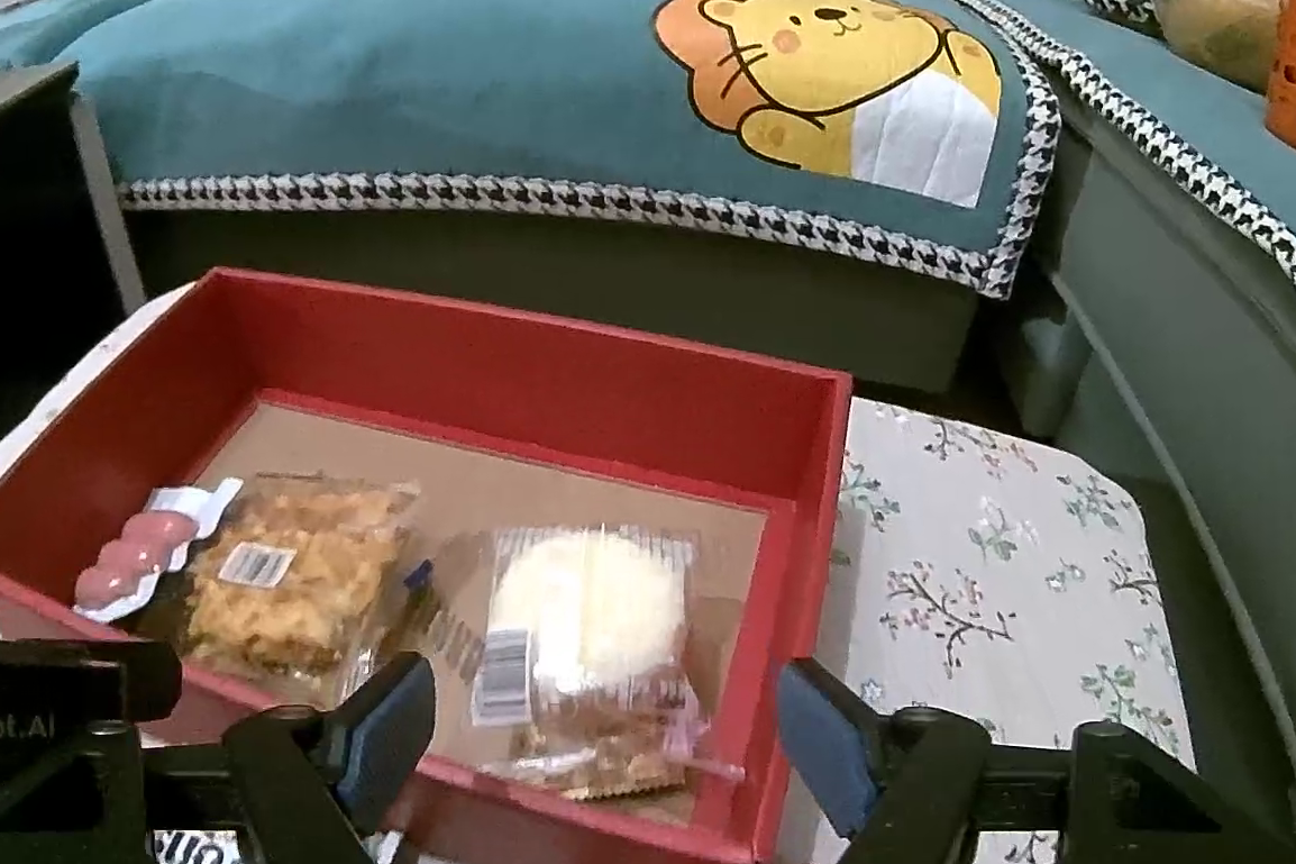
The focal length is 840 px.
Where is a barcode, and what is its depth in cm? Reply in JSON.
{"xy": [503, 676], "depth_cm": 22.3}
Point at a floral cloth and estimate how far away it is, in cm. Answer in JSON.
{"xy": [991, 591], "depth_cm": 30.9}
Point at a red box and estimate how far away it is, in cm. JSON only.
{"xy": [535, 388], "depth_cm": 33.4}
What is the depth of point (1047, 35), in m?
0.54
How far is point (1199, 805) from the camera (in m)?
0.06
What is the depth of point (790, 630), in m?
0.24
